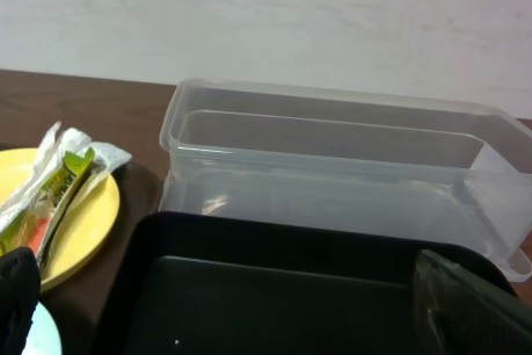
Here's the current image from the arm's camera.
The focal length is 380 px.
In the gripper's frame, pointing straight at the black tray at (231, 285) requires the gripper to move down.
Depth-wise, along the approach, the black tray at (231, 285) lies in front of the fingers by 14.5 cm.
